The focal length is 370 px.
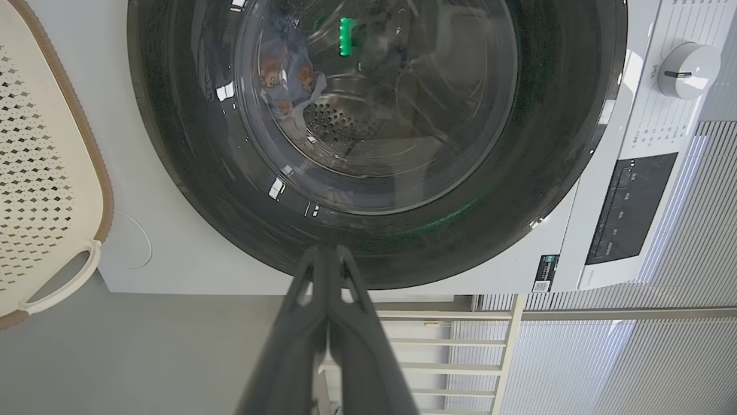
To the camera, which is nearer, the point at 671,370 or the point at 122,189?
the point at 122,189

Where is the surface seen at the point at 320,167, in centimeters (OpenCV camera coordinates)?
(-6.3, -5.1, 47.0)

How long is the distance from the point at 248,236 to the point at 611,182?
0.42m

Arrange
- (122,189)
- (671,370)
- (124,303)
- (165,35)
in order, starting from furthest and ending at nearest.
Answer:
1. (671,370)
2. (124,303)
3. (122,189)
4. (165,35)

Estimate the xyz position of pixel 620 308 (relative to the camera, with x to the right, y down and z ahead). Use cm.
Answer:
(101.5, 40.7, 157.0)

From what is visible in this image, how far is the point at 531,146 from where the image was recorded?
38.2 centimetres

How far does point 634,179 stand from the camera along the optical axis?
0.43m

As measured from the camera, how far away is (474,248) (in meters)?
0.43

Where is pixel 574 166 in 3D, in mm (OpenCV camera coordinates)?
(202, -40, 376)

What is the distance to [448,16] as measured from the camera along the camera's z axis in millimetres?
381

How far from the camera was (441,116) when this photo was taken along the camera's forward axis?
17.11 inches

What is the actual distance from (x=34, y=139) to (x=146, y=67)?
0.18 meters

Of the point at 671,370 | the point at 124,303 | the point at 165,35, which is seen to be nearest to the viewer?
the point at 165,35

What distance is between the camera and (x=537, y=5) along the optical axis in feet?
1.08

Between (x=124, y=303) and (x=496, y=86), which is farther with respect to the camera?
(x=124, y=303)

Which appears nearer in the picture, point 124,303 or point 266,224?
point 266,224

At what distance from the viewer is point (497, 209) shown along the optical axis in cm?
41.1

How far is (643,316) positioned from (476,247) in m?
1.54

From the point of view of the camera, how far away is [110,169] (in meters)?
0.44

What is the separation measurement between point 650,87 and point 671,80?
0.02 m

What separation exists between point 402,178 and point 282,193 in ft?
0.48

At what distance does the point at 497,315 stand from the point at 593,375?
22.78 inches

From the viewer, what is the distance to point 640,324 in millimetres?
1570
